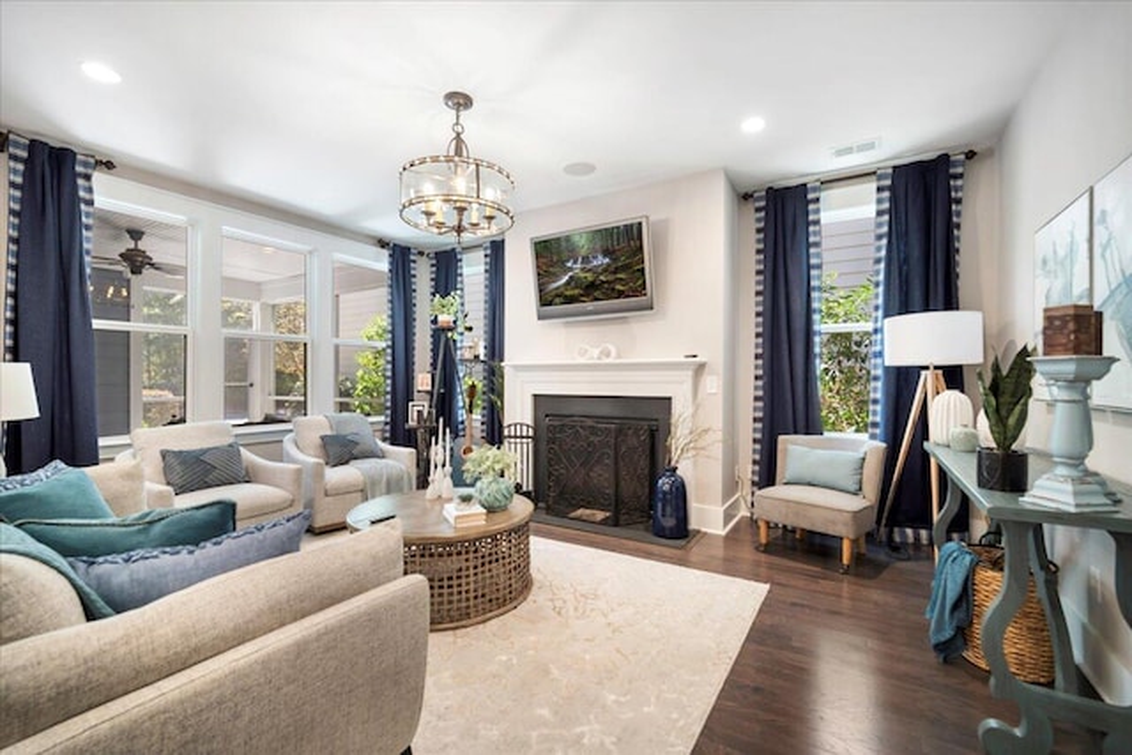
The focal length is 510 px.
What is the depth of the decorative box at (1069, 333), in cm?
151.6
